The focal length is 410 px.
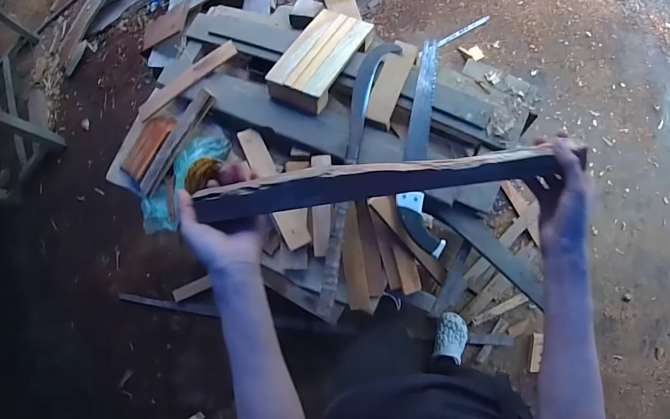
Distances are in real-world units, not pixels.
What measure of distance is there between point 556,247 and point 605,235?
1.338 meters

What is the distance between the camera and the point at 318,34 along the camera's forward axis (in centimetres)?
95.6

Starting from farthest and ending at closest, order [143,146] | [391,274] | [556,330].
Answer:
[143,146] > [391,274] > [556,330]

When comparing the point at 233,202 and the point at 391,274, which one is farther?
the point at 391,274

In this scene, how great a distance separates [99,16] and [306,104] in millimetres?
2054

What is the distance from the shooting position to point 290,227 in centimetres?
92.1

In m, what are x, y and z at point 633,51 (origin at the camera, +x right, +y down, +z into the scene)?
(1.451, -0.832, 1.512)

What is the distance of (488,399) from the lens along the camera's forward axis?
20.93 inches

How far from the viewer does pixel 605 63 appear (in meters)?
1.532

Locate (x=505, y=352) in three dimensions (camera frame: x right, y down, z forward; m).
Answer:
(0.659, 0.559, 1.415)

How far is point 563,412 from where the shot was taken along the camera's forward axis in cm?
35.4

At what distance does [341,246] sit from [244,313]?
1.491 ft

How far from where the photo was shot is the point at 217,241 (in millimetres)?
463

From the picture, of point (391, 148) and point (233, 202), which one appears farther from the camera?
point (391, 148)

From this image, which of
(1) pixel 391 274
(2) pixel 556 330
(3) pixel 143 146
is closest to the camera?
(2) pixel 556 330

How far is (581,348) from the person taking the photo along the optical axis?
37.6cm

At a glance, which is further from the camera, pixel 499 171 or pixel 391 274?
pixel 391 274

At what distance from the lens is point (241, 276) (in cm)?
44.1

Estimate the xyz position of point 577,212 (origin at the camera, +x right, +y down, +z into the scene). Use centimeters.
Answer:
(27.0, 0.1, 39.6)

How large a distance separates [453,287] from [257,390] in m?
0.608

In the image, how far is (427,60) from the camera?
933 mm

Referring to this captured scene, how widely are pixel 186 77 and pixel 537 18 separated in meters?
1.566

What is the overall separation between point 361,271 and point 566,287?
544 mm
